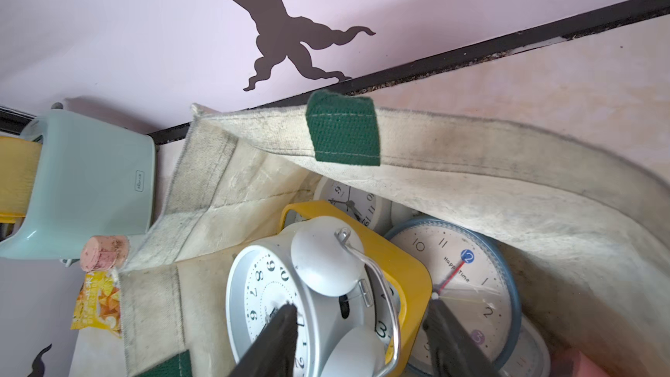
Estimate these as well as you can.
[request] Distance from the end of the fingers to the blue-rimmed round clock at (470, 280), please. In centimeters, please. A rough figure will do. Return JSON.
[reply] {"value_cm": 15}
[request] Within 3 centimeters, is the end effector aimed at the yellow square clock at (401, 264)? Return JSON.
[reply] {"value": false}
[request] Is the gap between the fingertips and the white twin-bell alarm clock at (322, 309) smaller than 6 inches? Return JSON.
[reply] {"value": true}
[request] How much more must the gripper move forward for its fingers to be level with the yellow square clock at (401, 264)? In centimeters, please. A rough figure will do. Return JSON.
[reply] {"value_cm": 9}
